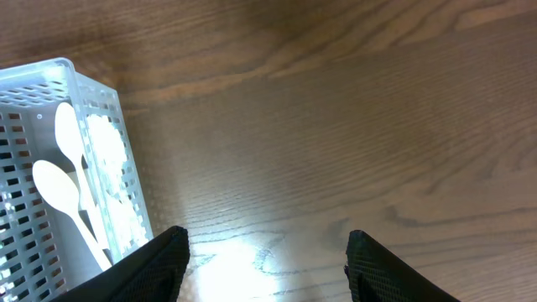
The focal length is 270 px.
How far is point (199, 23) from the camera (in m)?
0.303
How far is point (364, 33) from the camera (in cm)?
30.9
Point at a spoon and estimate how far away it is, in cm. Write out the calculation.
Pixel: (65, 125)
Opposite edges: (59, 104), (91, 225)
Apparent size = √((91 - 59)² + (225 - 104)²) = 125 px
Physical size ≈ 13.9 cm
Depth = focal length × physical size / apparent size = 270 × 13.9 / 125 = 30.0 cm
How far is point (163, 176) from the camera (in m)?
0.313
